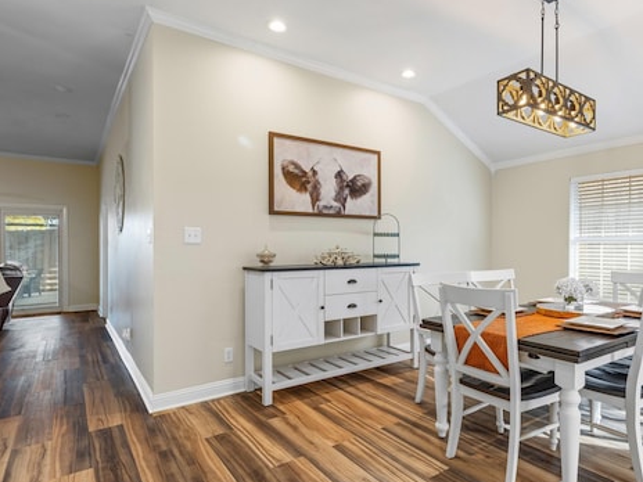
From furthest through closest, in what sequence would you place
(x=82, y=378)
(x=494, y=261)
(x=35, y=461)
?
(x=494, y=261) → (x=82, y=378) → (x=35, y=461)

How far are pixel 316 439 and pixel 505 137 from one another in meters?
3.79

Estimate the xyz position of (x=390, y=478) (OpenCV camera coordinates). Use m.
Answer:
(0.35, 1.18, 2.05)

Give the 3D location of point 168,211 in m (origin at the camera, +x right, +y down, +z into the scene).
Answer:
(-1.08, -0.21, 3.16)

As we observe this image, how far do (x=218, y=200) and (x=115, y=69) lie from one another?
1841 millimetres

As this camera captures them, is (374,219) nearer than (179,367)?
No

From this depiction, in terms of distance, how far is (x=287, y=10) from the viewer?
299 centimetres

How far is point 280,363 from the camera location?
3.65 meters

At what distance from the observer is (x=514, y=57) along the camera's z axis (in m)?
3.43

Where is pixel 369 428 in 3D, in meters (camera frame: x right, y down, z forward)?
(0.31, 1.18, 2.62)

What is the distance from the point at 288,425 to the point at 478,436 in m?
1.18

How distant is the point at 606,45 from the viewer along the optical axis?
9.85 ft

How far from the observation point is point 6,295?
562 cm

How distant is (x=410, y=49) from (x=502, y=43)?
728 mm

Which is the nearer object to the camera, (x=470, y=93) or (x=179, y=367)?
(x=179, y=367)

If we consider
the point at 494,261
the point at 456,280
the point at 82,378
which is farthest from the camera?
the point at 494,261

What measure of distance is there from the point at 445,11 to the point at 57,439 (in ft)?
12.1

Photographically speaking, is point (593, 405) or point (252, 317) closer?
point (593, 405)

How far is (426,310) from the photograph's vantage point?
14.6 ft

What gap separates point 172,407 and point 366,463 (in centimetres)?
155

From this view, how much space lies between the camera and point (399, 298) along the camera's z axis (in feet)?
12.3

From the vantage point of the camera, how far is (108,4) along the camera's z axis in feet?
9.96

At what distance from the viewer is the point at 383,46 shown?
136 inches
